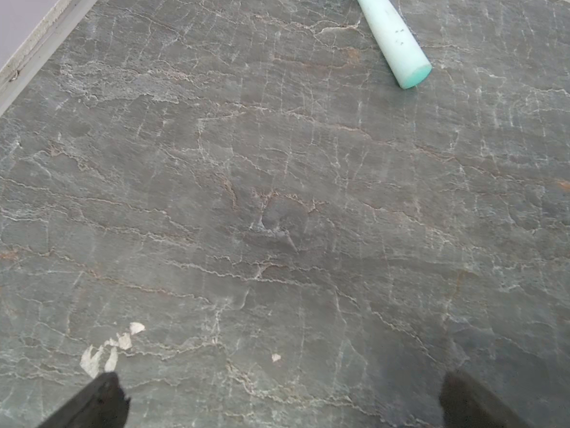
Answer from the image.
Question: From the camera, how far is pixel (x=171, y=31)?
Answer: 268 mm from the camera.

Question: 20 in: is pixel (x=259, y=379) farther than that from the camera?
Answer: no

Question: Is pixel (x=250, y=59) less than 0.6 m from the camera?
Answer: yes

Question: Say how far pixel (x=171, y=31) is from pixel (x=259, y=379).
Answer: About 259 mm, straight-line.

